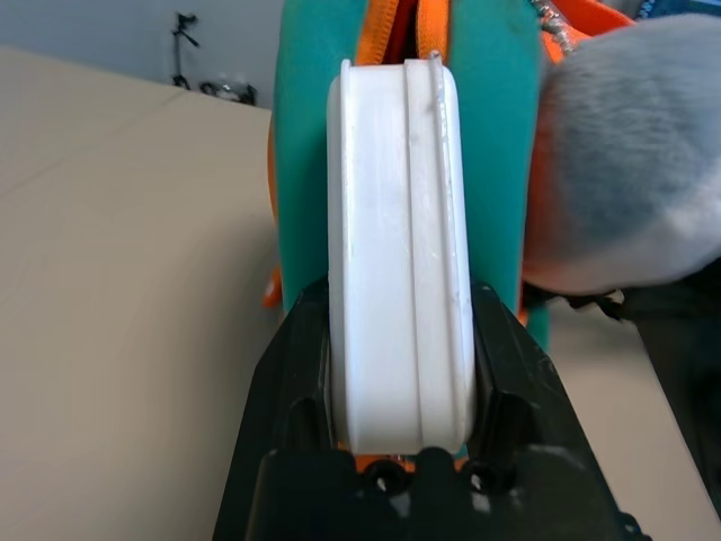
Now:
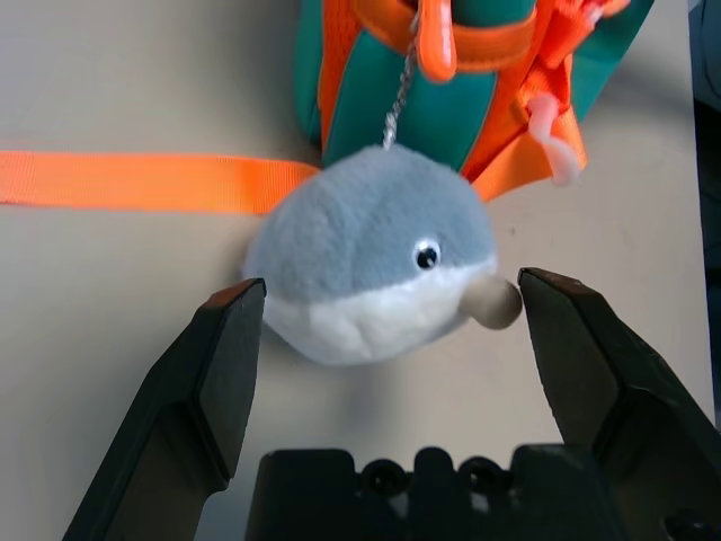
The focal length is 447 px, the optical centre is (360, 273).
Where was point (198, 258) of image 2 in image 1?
out of view
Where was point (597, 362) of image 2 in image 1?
on the gripper
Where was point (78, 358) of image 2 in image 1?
out of view
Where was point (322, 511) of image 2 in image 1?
on the gripper
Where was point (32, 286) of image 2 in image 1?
out of view
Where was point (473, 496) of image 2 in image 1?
on the gripper
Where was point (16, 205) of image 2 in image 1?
out of view
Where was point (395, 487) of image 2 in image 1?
on the gripper
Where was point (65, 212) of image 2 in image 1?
out of view
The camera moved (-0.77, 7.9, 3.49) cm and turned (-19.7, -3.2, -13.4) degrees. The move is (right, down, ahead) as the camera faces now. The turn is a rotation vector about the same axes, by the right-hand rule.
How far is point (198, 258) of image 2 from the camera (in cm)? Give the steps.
Same point in image 1: out of view, so can't triangulate
Estimated depth ~ 18.4 cm
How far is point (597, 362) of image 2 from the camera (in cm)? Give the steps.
Same point in image 1: it moves with the camera, so can't triangulate
Estimated depth ~ 8.3 cm
